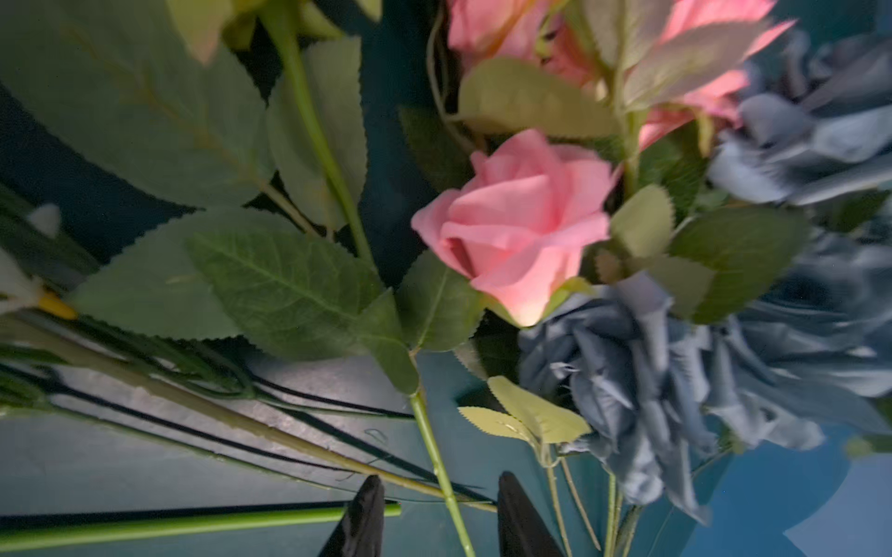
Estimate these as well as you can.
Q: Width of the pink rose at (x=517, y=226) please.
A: Edge to edge, the pink rose at (x=517, y=226) spans 2.0 inches.
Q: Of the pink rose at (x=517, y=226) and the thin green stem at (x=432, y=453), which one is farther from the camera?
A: Between the pink rose at (x=517, y=226) and the thin green stem at (x=432, y=453), the one that lies farther from the camera is the thin green stem.
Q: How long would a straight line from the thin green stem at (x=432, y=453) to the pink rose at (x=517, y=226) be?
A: The segment joining the thin green stem at (x=432, y=453) and the pink rose at (x=517, y=226) has a length of 4.3 inches.
